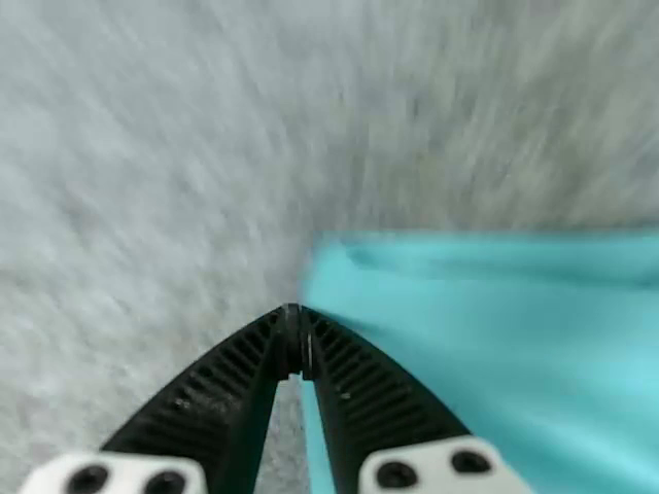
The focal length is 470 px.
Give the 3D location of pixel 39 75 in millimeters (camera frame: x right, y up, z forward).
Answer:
(-75, 45, 126)

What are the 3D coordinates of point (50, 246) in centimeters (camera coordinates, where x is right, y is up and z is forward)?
(-7.8, -0.2, 13.8)

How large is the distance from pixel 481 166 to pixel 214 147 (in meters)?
0.076

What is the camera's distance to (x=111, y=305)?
0.468 ft

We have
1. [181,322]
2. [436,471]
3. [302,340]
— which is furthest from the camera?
[181,322]

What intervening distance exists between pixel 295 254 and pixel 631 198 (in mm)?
101

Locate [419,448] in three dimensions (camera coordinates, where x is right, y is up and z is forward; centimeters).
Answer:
(1.7, -3.4, 7.7)

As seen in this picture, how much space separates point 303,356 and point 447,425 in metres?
0.044

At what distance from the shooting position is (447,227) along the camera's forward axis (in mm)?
139

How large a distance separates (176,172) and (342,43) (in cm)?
5.7

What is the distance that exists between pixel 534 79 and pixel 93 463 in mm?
133

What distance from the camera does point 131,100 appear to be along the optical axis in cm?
12.8

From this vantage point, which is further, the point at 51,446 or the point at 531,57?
the point at 51,446

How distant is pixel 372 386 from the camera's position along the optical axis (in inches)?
3.78

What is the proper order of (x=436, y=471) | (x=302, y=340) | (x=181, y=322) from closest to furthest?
(x=436, y=471) → (x=302, y=340) → (x=181, y=322)

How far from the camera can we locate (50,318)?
143mm

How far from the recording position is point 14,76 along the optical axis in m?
0.127

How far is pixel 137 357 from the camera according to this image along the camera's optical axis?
14.7cm

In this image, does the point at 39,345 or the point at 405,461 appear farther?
the point at 39,345

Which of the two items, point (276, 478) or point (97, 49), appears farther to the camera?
point (276, 478)

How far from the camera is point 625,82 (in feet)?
0.419

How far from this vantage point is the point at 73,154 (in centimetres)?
13.1

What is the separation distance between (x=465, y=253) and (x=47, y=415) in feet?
0.464
